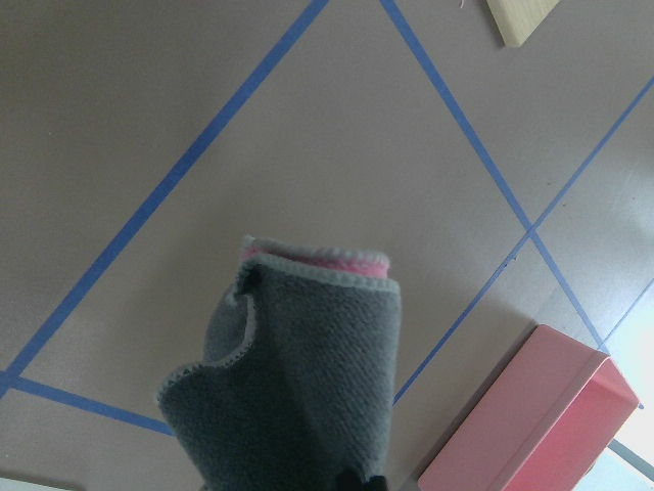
Q1. What's the distance to the spot at pixel column 243, row 423 from the camera position, in centimeters? A rough figure will do. Leave out the unit.
A1. 17

Q2. Work out how far the spot at pixel column 177, row 44 is from the camera's viewpoint. Report lengths in centimeters. A rough figure will do. Leave out the unit.
A2. 30

Q3. Find the depth of the cloth located at column 308, row 380. Report lengths in centimeters. A rough figure will do. Leave out the unit. Answer "NOT_FOUND" if you can't see it.
A3. 16

